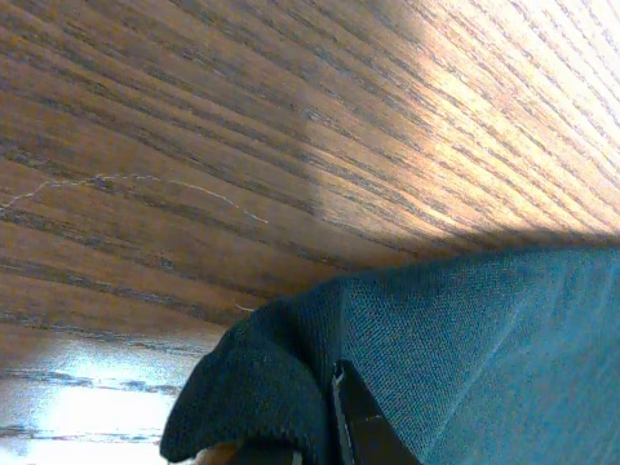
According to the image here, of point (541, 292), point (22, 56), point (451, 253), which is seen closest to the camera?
point (22, 56)

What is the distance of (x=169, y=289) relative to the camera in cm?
9.0

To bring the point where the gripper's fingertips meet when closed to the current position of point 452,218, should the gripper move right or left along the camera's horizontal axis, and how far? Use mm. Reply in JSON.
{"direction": "right", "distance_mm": 42}

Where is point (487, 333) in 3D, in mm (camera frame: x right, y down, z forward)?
(59, 34, 138)

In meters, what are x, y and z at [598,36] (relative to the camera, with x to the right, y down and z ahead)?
(0.096, -0.065, 0.136)

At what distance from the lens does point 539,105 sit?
0.131 meters

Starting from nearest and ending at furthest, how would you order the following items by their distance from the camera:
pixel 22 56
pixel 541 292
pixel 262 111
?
pixel 22 56
pixel 262 111
pixel 541 292

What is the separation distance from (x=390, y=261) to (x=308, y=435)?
0.060 metres

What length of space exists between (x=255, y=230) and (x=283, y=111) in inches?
1.06

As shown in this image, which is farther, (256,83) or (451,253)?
(451,253)

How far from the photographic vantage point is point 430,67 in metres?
0.106

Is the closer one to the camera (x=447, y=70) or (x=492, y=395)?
(x=447, y=70)

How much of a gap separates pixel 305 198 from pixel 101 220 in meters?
0.043

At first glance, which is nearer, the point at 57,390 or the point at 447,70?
the point at 57,390

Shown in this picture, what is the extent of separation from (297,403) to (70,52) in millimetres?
71

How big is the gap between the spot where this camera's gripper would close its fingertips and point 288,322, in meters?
0.015

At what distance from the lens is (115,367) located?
0.089 meters

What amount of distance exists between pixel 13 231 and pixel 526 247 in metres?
0.151

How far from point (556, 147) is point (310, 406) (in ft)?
0.401

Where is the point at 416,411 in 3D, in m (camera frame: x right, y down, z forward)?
(0.033, 0.056, 0.130)

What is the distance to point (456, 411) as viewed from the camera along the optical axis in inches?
6.07

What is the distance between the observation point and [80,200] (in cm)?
7.7

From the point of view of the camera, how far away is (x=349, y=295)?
0.354 ft

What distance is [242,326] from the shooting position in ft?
0.323

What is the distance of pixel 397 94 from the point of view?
104 millimetres

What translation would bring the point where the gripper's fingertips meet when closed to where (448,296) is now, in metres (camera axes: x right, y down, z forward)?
(0.040, -0.015, 0.029)

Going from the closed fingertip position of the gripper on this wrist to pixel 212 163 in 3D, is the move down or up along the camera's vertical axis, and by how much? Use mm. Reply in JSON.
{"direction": "up", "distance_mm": 48}
